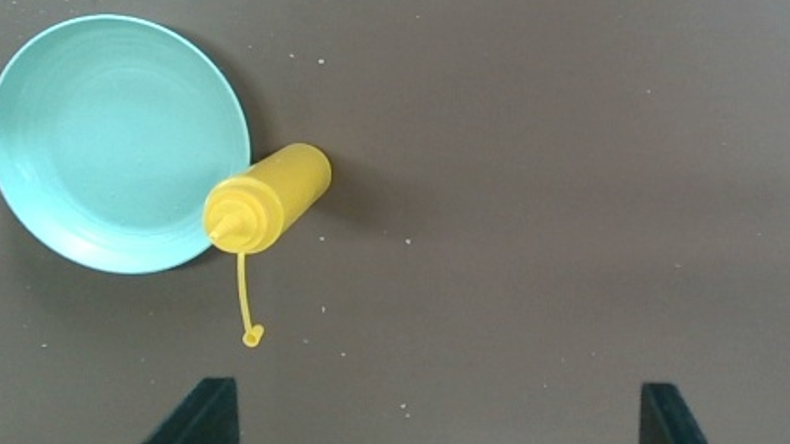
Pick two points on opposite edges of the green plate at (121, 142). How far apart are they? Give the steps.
Real span ~ 19.6 cm
Opposite edges: (60, 253), (167, 30)
Span in pixels = sqrt((167 - 60)**2 + (253 - 30)**2) = 247 px
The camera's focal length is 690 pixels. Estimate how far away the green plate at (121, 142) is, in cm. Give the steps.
Depth = focal length * real span / span in pixels = 690 * 19.6 / 247 = 54.8 cm
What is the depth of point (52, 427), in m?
0.582
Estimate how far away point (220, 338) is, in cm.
56.8
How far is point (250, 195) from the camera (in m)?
0.397
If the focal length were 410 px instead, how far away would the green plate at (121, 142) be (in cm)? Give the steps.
Depth = focal length * real span / span in pixels = 410 * 19.6 / 247 = 32.5 cm
